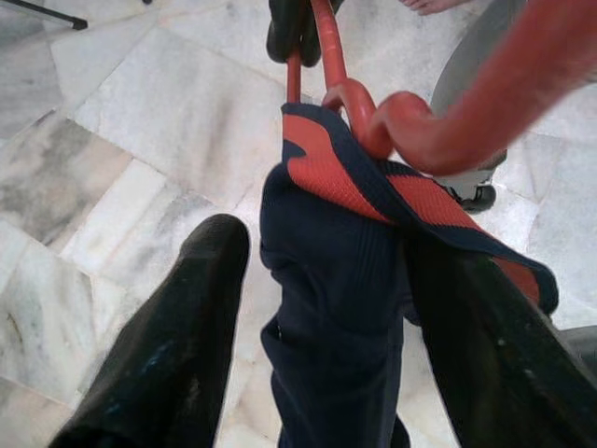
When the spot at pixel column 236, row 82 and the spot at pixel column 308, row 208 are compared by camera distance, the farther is the spot at pixel column 236, row 82.
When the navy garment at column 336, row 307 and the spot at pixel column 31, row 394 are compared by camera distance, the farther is the spot at pixel column 31, row 394.
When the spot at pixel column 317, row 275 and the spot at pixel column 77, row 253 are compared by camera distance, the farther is the spot at pixel column 77, row 253.
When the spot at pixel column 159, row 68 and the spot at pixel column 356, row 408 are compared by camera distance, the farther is the spot at pixel column 159, row 68.
